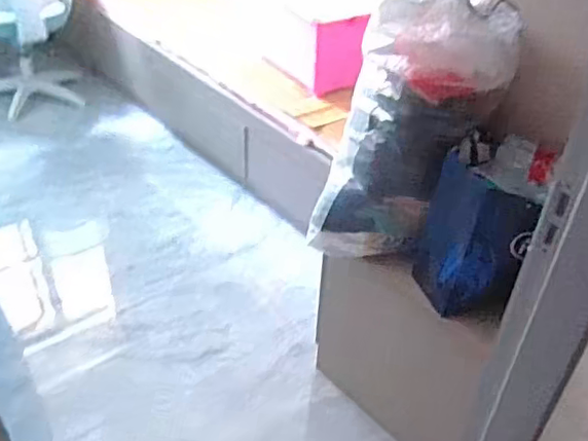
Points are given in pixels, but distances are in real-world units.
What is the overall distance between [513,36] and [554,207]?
0.448 metres

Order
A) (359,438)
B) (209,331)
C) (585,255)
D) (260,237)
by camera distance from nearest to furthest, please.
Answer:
1. (585,255)
2. (359,438)
3. (209,331)
4. (260,237)

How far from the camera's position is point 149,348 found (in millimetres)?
1909

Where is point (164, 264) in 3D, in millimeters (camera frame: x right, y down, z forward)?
(-421, 151, 2136)

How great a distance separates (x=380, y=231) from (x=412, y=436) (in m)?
0.585

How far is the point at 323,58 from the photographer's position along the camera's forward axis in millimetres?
2121

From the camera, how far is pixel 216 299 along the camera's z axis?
2.012m

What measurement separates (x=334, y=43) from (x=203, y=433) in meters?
1.303

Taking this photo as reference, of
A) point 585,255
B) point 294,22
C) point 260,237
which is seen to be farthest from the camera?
point 294,22

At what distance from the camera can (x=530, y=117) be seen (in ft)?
4.144

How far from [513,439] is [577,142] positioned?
625mm

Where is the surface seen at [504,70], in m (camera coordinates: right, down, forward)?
(0.434, -0.310, 1.224)

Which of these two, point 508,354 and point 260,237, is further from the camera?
point 260,237

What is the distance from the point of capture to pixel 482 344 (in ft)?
4.340

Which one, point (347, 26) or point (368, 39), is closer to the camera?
point (368, 39)

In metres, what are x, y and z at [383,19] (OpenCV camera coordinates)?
(0.191, -0.420, 1.284)

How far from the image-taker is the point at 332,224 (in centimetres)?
148.1

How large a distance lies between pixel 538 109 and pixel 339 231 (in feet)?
1.769

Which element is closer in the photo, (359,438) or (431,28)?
(431,28)

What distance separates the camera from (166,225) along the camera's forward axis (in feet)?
7.807

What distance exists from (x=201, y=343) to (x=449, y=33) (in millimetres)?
1191

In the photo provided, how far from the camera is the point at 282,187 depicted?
2.467 m

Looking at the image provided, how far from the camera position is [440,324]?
4.635 ft
